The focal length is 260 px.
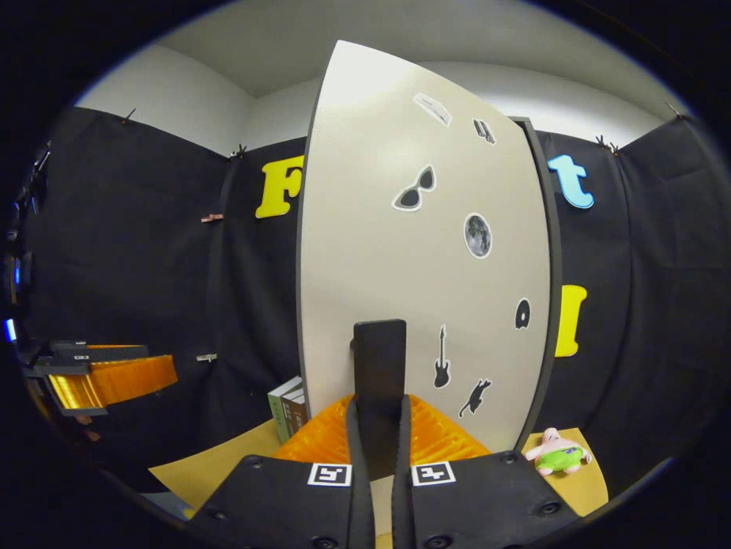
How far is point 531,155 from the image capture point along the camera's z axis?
0.261 m

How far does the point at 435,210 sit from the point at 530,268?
0.149 m

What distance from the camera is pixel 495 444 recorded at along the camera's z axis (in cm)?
21.2

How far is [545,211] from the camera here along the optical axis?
0.255 m

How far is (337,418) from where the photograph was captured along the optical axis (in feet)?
0.354

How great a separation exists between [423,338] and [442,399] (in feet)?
0.210

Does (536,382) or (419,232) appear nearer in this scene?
(419,232)

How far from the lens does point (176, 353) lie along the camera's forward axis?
0.642 metres

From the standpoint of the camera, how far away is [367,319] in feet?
0.461

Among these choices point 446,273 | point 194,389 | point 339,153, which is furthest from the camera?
point 194,389

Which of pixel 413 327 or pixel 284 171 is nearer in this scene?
pixel 413 327

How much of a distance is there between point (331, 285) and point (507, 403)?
9.83 inches

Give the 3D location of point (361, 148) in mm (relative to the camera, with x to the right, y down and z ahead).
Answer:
(-3, -91, 143)

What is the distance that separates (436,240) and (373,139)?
9.0 centimetres

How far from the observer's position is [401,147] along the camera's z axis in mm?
158

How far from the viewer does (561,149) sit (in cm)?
63.6

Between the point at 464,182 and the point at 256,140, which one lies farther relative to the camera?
the point at 256,140

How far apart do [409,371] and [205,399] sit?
2.964 ft

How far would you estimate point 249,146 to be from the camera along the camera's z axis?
3.327 feet

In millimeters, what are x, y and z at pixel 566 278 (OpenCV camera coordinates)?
(634, 10, 623)

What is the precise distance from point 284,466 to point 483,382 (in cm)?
19.2

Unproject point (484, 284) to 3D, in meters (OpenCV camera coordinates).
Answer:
(0.098, 0.009, 0.193)

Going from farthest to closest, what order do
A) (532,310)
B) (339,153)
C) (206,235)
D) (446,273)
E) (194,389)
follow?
(206,235) → (194,389) → (532,310) → (446,273) → (339,153)
